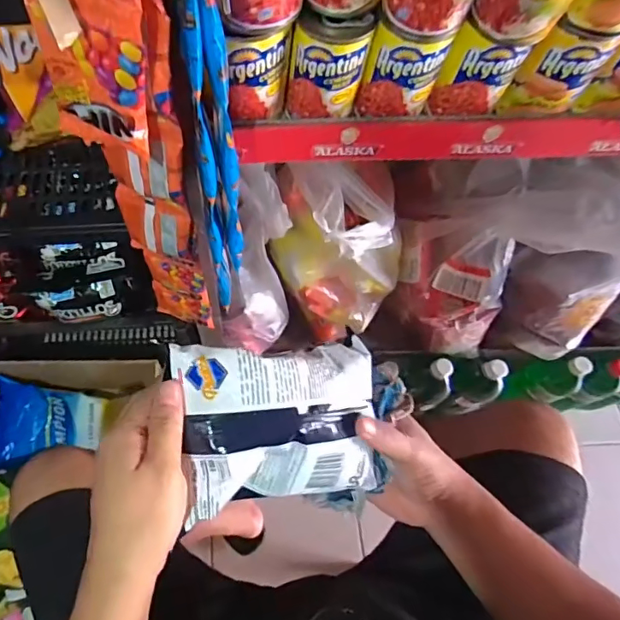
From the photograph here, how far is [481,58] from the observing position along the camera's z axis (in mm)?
343

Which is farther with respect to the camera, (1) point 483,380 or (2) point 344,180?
(1) point 483,380

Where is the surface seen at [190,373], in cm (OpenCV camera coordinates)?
(-9.0, 4.6, 35.3)

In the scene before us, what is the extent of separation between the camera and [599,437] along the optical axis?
120.4cm

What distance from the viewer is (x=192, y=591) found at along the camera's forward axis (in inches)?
19.33

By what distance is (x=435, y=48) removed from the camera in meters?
0.329

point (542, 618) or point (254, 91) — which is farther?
point (542, 618)

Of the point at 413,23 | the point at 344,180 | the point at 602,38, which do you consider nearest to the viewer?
the point at 413,23

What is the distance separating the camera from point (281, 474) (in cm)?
38.7

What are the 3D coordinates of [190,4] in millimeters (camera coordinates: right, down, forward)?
(-56, -142, 217)

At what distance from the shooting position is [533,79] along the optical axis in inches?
14.68

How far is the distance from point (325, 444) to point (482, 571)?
16.8 centimetres

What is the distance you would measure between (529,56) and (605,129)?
93mm

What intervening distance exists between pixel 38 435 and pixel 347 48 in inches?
35.38

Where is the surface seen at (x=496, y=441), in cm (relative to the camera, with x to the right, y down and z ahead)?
(20.1, 14.7, 60.0)

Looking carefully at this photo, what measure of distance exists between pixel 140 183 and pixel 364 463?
0.934ft

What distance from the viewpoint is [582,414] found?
3.982 feet

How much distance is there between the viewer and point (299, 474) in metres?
0.389

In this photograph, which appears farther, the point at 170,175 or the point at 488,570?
the point at 488,570

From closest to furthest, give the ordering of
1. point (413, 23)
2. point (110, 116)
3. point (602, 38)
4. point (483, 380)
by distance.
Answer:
point (110, 116), point (413, 23), point (602, 38), point (483, 380)

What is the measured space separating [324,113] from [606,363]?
33.52 inches

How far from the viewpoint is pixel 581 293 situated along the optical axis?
79.3 cm

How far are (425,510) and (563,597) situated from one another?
0.105m
